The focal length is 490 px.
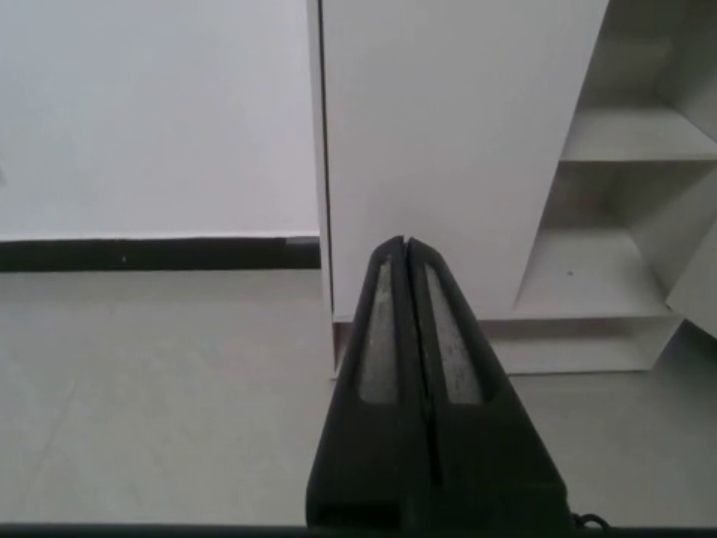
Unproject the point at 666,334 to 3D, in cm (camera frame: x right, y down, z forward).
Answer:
(50.0, 10.6, 77.2)

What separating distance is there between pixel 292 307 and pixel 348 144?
0.455m

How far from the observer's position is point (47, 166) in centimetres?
83.2

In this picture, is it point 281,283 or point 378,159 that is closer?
point 378,159

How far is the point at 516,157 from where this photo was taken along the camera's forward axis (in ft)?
1.780

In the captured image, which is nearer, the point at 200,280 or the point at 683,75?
the point at 683,75

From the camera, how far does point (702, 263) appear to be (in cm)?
65.5

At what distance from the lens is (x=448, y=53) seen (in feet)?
1.533

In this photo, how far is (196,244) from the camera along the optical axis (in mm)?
931

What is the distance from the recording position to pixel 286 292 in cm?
93.7

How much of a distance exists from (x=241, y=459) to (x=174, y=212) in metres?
0.461

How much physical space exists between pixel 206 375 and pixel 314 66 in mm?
546

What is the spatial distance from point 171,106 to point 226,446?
536 millimetres

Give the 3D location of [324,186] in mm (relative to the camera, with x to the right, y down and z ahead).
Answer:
(-38, -92, 542)

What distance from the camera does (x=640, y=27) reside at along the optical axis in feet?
2.289

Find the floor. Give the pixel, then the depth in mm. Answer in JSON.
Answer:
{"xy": [114, 390], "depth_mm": 779}

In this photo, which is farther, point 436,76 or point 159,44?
point 159,44

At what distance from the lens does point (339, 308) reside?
0.683 meters
